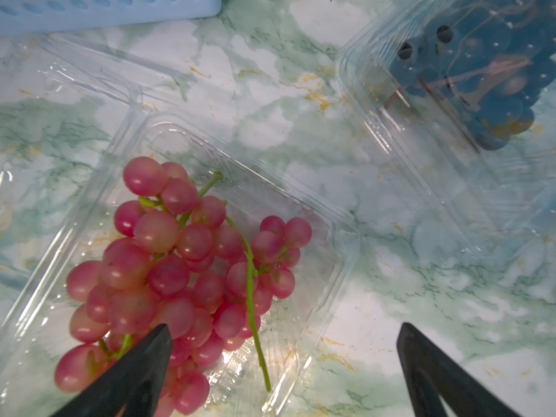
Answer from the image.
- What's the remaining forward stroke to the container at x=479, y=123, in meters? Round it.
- Approx. 0.12m.
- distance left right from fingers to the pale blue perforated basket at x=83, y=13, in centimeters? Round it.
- 14cm left, more or less.
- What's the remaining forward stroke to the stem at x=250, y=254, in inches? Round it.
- 2in.
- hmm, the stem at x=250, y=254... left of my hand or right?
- Left for the stem at x=250, y=254.
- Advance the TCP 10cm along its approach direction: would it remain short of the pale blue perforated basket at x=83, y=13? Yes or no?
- Yes.
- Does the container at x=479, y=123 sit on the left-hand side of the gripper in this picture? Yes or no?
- No.
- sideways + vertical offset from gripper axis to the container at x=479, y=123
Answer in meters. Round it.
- Go 0.15m right and 0.06m up.
